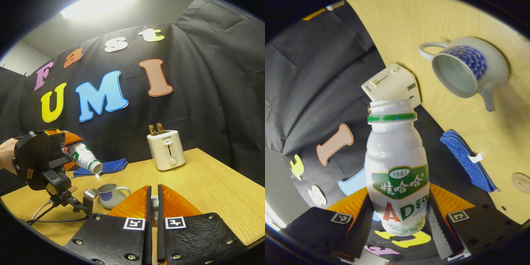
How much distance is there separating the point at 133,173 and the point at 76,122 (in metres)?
0.529

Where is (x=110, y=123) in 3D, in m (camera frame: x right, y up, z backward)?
(-0.133, 0.063, -0.705)

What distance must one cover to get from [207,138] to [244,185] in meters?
0.464

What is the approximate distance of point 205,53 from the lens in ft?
1.599

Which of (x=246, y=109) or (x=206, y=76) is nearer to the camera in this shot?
(x=246, y=109)

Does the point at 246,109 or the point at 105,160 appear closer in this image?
the point at 246,109

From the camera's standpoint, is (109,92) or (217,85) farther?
(109,92)

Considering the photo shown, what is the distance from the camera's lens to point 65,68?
0.774 m

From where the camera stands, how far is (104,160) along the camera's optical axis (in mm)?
725

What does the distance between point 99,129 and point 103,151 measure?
155mm

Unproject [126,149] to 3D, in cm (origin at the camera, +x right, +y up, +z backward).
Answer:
(-3.7, -11.7, -69.8)

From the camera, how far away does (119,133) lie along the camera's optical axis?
700 millimetres

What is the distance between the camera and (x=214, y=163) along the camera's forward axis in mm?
342

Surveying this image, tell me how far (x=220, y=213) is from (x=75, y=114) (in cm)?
87.5

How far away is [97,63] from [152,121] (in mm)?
650

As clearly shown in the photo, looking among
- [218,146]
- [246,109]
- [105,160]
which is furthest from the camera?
[105,160]

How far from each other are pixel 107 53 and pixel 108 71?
21.8 cm

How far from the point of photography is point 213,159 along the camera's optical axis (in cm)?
37.4

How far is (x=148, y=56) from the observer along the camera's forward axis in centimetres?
66.8

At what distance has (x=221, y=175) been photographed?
24.7cm

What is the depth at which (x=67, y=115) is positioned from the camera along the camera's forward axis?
2.456ft

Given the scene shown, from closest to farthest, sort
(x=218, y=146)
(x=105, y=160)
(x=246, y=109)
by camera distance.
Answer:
1. (x=246, y=109)
2. (x=218, y=146)
3. (x=105, y=160)

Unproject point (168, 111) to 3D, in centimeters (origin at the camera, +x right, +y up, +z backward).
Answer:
(20.9, 14.1, -65.8)
